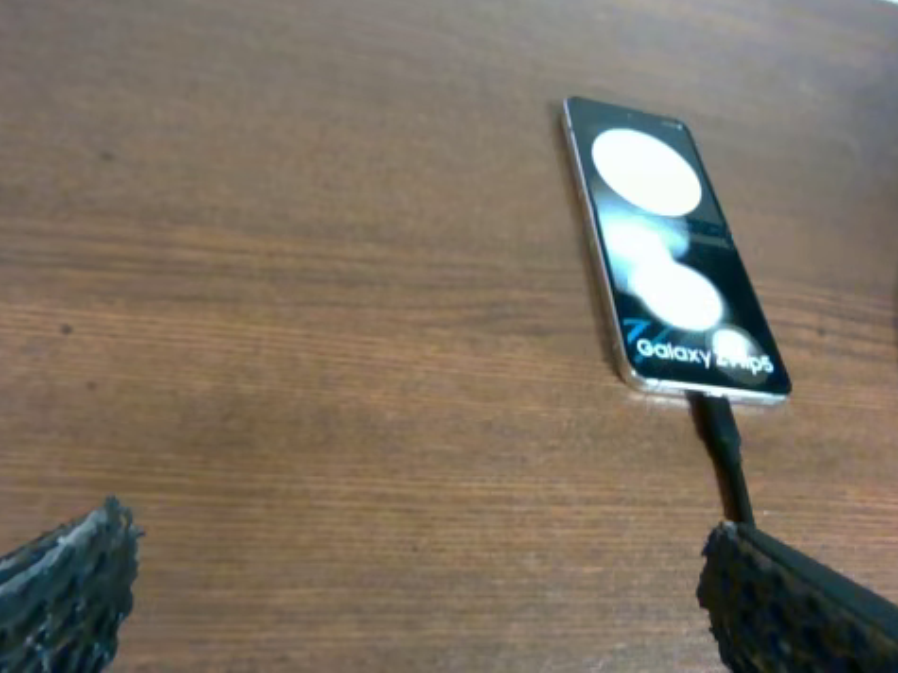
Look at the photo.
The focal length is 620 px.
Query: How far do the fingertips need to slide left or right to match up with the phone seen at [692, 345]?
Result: Right: 9.9cm.
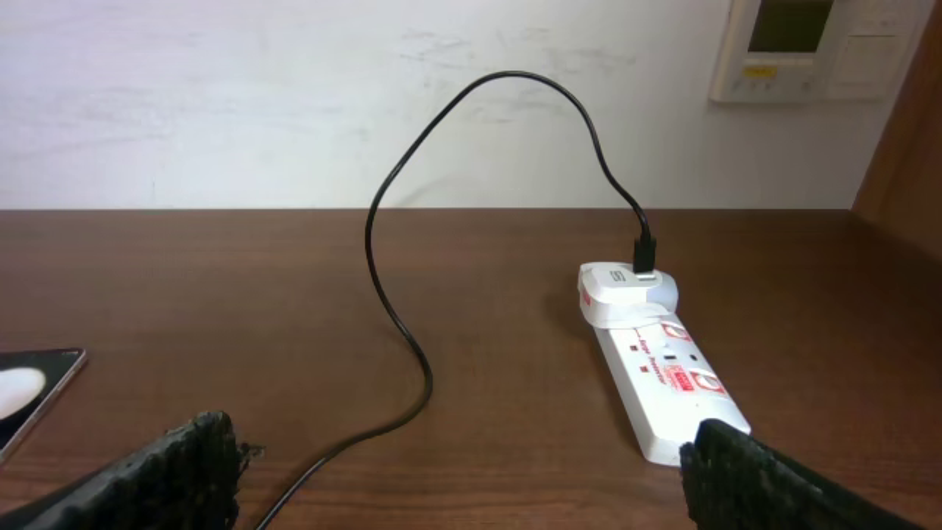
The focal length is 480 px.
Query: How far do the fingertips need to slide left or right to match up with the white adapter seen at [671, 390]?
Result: Right: 12.8cm.
